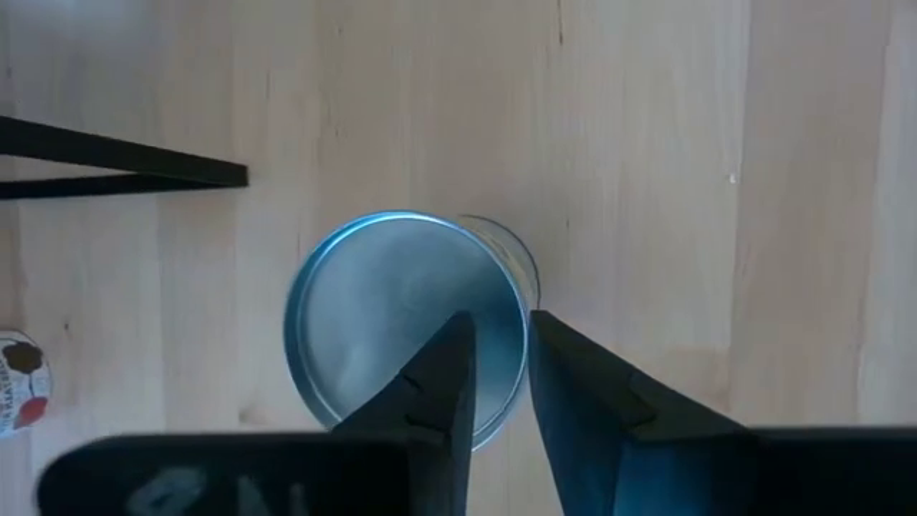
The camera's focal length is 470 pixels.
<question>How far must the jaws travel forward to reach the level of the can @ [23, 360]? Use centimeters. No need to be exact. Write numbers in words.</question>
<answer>Thirteen centimetres.</answer>
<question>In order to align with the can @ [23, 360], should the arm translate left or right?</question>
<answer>Left.</answer>
